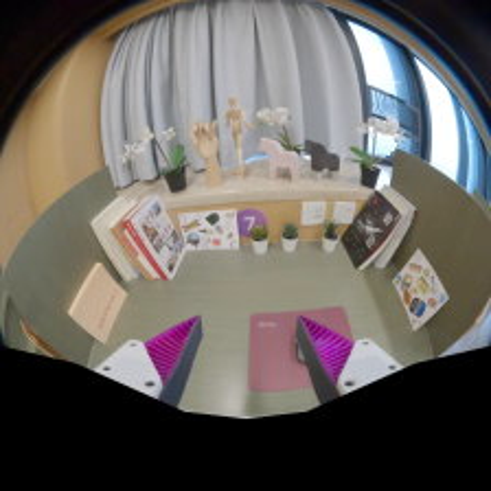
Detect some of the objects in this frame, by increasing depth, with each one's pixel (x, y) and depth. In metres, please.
pink mouse pad: [275, 367]; 0.365 m
book: [406, 209]; 0.419 m
book: [97, 303]; 0.427 m
book: [375, 222]; 0.525 m
book: [130, 248]; 0.529 m
book: [150, 224]; 0.549 m
wooden hand model: [204, 139]; 0.557 m
white potted orchid: [364, 163]; 0.561 m
book: [119, 207]; 0.568 m
white potted orchid: [281, 117]; 0.586 m
wooden mannequin figure: [235, 115]; 0.593 m
black horse figurine: [321, 158]; 0.597 m
pink horse figurine: [277, 156]; 0.610 m
white potted orchid: [174, 172]; 0.619 m
small potted plant: [329, 240]; 0.621 m
small potted plant: [290, 233]; 0.651 m
small potted plant: [259, 235]; 0.658 m
sticker sheet: [209, 229]; 0.684 m

